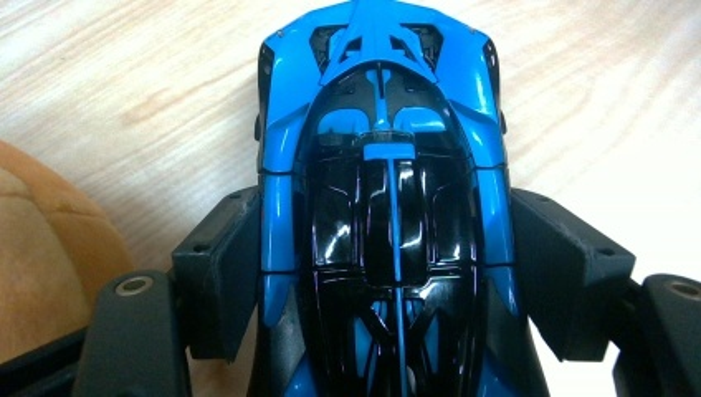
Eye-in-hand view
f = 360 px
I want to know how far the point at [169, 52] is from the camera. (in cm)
approx. 14.0 centimeters
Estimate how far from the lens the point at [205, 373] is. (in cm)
approx. 10.1 centimeters
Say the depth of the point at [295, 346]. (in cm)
approx. 7.6 centimeters
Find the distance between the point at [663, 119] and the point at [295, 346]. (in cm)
approx. 15.1 centimeters
